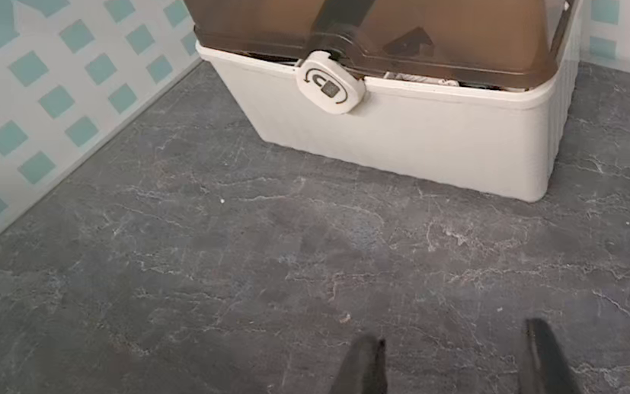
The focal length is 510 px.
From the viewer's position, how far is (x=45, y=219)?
631 mm

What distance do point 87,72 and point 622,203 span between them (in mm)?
643

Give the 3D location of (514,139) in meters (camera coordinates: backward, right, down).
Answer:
(-0.357, 0.147, -0.038)

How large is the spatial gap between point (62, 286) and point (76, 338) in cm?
6.4

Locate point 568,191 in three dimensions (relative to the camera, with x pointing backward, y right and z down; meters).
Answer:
(-0.418, 0.220, -0.001)

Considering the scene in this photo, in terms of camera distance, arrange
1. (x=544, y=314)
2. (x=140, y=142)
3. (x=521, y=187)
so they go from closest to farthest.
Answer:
(x=544, y=314), (x=521, y=187), (x=140, y=142)

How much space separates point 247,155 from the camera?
587 millimetres

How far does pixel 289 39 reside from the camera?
41.7 cm

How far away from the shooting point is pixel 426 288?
0.422 meters

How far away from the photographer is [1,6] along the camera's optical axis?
618 millimetres

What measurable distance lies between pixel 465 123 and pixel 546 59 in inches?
3.22

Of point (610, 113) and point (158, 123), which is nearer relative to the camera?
point (610, 113)

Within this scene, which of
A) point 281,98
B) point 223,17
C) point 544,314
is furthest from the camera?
point 281,98

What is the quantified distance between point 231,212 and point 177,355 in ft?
0.413

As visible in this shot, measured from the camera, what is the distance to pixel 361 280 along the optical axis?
44.9 centimetres

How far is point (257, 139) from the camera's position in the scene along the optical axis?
59.5 centimetres

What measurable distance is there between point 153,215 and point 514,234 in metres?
0.360

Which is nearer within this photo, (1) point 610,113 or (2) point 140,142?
(1) point 610,113

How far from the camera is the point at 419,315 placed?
41.3 centimetres

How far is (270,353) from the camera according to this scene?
444 mm

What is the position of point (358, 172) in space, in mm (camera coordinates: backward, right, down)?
(-516, 45, -23)

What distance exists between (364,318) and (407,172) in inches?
4.93

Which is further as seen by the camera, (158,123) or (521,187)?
(158,123)
